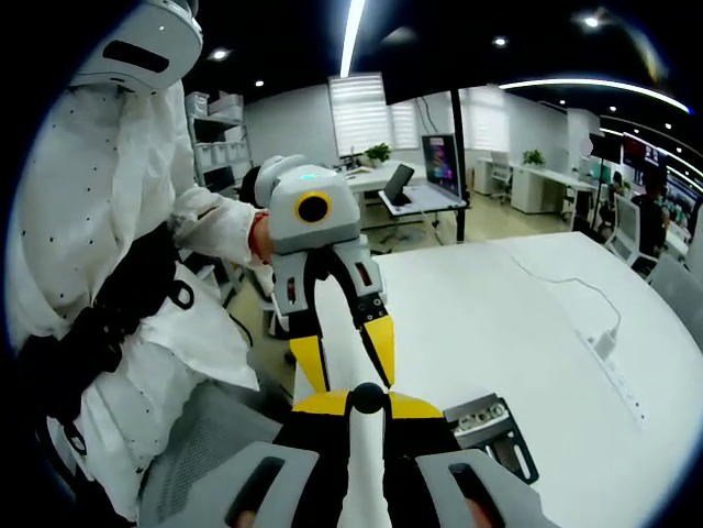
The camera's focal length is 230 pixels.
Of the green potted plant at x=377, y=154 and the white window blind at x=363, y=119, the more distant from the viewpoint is the white window blind.
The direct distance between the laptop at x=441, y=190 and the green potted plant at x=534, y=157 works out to 364.0 cm.
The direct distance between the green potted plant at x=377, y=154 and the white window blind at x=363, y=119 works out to 161.6 cm.
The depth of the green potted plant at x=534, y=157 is 273.4 cm.
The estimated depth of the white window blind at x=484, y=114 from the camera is 340.0 cm.
